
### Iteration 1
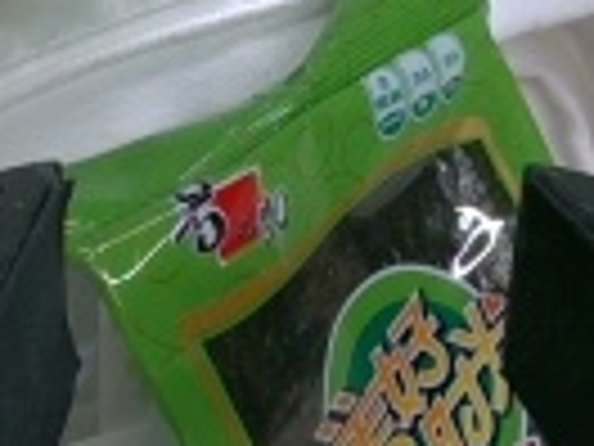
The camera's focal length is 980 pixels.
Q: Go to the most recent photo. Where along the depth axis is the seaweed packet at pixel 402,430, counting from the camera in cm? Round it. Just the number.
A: 16
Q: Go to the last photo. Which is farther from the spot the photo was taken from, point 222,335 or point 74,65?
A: point 74,65

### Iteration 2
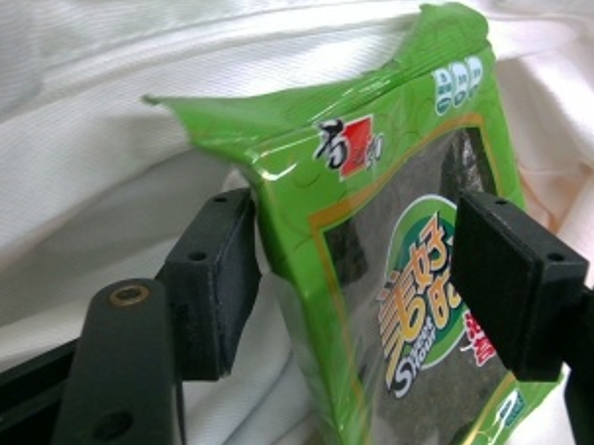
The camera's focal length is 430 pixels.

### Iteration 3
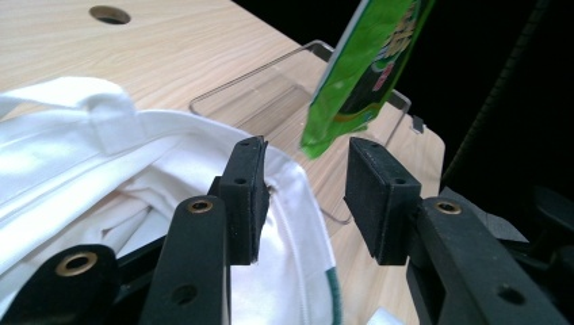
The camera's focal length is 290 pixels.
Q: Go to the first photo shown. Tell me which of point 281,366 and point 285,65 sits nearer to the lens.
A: point 281,366
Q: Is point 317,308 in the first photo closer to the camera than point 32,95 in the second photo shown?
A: no
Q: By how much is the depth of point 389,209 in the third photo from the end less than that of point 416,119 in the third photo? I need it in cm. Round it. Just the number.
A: 37
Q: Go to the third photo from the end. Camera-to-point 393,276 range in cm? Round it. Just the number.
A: 17
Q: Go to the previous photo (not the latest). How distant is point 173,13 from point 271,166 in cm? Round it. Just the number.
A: 4
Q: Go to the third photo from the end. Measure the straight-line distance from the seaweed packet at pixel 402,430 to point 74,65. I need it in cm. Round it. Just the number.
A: 8
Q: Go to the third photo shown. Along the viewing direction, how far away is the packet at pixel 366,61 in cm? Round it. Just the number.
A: 15
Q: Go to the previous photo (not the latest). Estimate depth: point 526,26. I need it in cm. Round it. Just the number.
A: 15
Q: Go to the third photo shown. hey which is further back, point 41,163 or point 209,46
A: point 209,46
